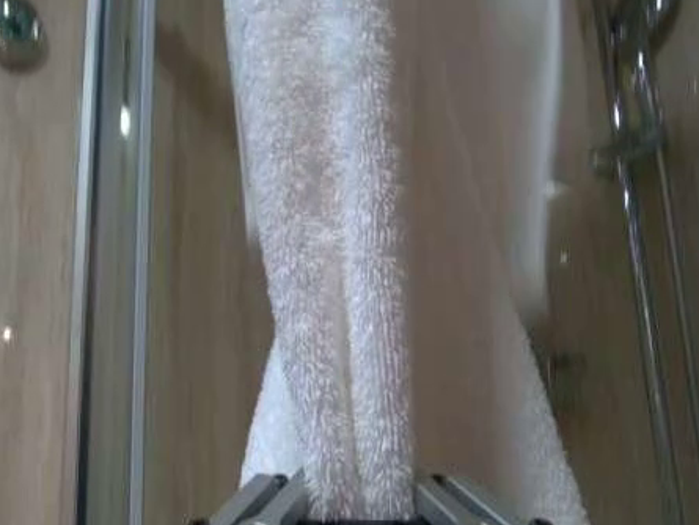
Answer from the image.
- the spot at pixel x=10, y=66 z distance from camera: 0.809 meters
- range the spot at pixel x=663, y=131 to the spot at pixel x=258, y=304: 0.706 meters
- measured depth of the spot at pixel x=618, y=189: 0.944 meters
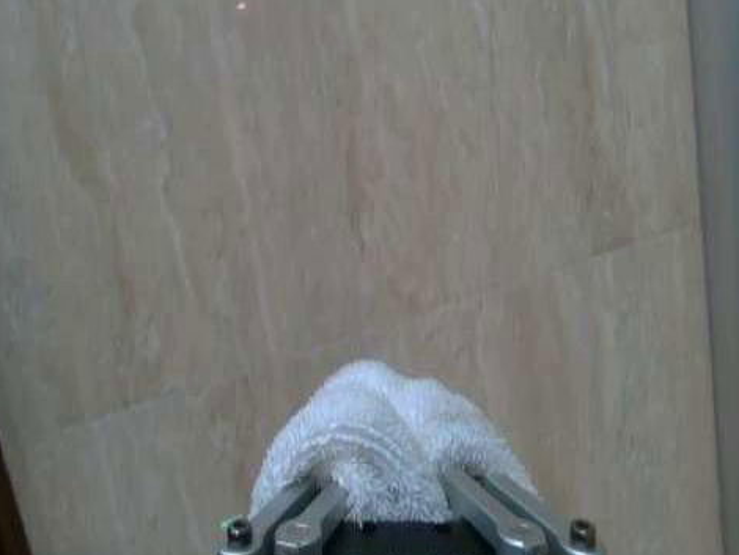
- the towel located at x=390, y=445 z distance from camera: 0.154 meters
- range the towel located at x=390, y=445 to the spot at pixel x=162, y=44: 0.247 meters
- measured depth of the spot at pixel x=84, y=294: 0.316 meters
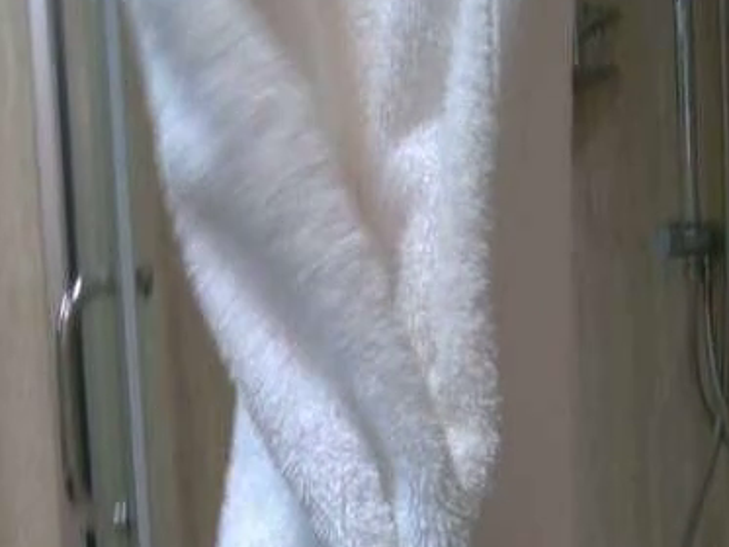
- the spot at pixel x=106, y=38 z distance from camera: 0.512 meters
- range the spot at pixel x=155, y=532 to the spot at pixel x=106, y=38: 0.295 meters
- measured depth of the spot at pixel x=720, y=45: 0.912 meters
